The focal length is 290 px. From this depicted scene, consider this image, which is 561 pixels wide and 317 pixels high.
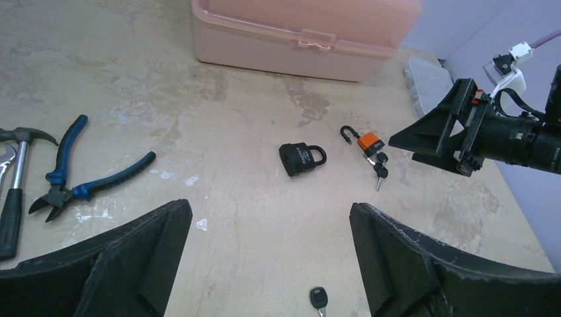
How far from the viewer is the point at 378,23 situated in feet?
1.740

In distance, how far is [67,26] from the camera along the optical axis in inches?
18.66

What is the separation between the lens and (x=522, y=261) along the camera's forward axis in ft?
2.010

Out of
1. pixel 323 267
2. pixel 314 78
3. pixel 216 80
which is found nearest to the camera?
pixel 323 267

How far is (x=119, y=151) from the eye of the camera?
0.408 meters

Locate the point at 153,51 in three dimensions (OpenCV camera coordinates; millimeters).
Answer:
(-240, -200, 515)

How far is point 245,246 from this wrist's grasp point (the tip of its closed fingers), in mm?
284

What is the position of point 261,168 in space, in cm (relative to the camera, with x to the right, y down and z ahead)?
(-4.0, 1.3, 48.2)

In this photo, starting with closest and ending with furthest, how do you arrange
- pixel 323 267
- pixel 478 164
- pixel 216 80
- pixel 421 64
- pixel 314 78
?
pixel 478 164 < pixel 323 267 < pixel 216 80 < pixel 314 78 < pixel 421 64

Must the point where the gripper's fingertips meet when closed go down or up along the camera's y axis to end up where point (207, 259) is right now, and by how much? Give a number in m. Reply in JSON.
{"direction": "down", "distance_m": 0.109}

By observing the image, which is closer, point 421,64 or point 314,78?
point 314,78

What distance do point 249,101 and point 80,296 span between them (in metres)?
0.496

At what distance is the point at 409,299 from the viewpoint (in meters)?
0.081

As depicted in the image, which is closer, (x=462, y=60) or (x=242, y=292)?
(x=242, y=292)

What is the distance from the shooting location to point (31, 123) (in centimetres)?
38.3

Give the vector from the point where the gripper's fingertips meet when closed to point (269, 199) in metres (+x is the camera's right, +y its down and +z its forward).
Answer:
(-0.017, 0.037, 0.311)

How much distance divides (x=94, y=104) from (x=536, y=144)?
1.913 feet

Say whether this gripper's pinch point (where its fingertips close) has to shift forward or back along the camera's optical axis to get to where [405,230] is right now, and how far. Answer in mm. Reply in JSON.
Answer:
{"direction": "back", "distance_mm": 48}

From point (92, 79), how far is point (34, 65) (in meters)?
0.077

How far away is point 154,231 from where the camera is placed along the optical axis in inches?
4.18

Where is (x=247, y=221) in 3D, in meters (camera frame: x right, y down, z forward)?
(-0.056, 0.092, 0.429)

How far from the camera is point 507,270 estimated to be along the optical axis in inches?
2.56

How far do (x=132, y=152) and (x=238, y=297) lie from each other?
0.254 meters

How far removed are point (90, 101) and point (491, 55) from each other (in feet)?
3.320

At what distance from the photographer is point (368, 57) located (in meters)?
0.599

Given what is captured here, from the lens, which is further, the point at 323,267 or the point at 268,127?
the point at 268,127

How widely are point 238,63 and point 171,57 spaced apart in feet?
0.403
